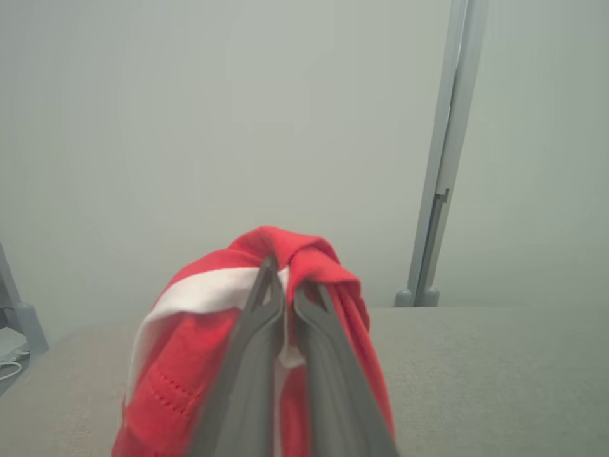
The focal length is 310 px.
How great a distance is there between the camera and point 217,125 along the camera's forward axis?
2.063 ft

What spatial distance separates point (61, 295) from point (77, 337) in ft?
1.186

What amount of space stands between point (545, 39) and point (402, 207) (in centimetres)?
43.0

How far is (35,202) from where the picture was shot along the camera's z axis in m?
0.636

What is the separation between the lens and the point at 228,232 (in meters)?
0.701

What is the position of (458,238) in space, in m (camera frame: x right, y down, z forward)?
(0.377, 0.026, 0.774)

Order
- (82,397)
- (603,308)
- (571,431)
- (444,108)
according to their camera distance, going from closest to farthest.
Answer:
1. (571,431)
2. (82,397)
3. (603,308)
4. (444,108)

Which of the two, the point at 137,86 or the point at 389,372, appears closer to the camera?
the point at 389,372

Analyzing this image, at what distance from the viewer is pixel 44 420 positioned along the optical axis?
29.2cm

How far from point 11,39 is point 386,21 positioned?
690mm

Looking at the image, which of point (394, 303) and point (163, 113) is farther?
point (394, 303)

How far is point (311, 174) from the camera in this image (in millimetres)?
679

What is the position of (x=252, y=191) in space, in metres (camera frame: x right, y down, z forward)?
(-0.114, -0.080, 0.679)

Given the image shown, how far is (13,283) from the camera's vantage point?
0.694m

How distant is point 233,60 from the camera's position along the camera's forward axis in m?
0.593

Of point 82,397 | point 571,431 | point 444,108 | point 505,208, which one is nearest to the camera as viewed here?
point 571,431

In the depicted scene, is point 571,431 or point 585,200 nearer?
point 571,431

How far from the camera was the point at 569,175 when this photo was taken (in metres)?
0.730

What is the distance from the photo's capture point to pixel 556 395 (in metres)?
0.327

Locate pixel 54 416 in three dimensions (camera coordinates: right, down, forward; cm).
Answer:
(-26.0, 19.6, 29.6)

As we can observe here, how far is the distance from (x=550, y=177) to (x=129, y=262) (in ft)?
3.268

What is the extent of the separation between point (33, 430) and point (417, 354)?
0.429 metres

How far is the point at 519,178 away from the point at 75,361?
913 millimetres
